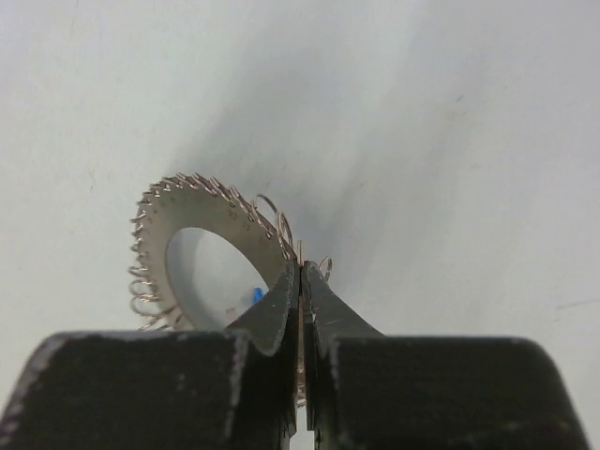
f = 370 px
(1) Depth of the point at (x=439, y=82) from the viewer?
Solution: 0.254 metres
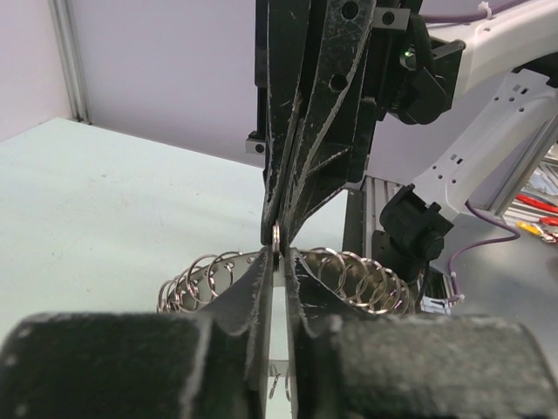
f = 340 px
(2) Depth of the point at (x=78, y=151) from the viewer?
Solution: 0.693 metres
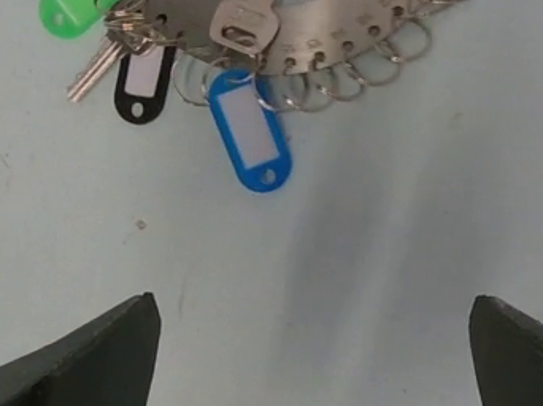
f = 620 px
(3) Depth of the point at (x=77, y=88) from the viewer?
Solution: 0.278 metres
